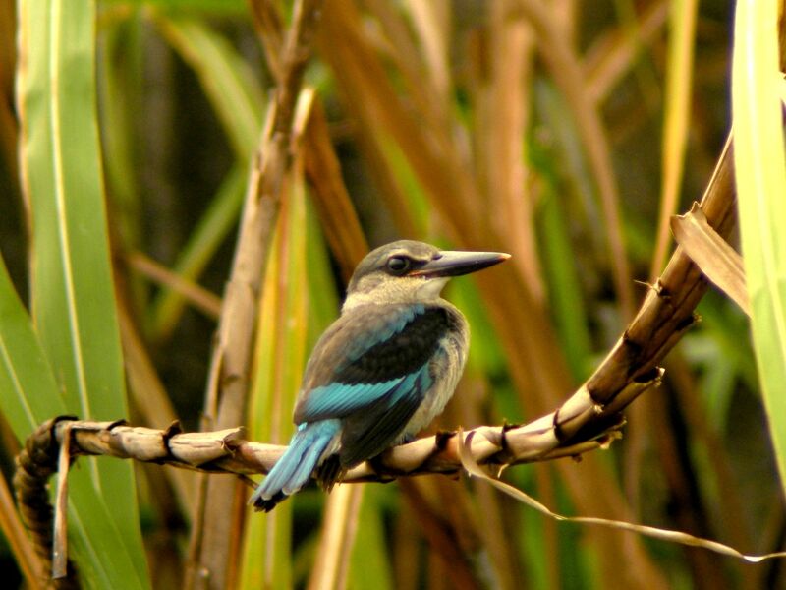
### Has the bird got more than 1.8 meters of space between it and the camera?
nope

### Pixel x=747, y=40 vs pixel x=486, y=372, which is nearer the lens?
pixel x=747, y=40

### Please identify which of pixel x=782, y=241 and pixel x=105, y=296 is nearest the camera.
pixel x=782, y=241

### Give me the direct distance from pixel x=782, y=241 to the bird located at x=376, y=366. Roughly is fine.
0.30 meters

